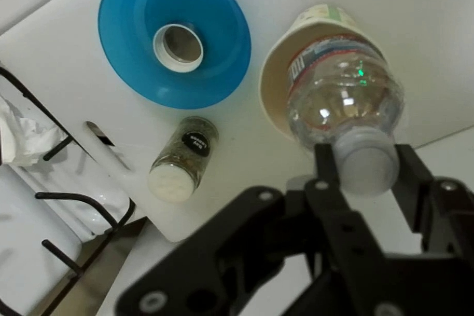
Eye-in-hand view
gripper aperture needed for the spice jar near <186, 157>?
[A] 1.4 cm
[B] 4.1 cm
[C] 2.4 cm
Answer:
[B]
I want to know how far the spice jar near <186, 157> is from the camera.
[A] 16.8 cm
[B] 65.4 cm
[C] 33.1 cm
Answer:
[C]
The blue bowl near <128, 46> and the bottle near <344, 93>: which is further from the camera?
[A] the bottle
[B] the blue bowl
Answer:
[B]
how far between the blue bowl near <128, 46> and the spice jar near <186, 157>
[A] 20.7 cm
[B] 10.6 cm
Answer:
[B]
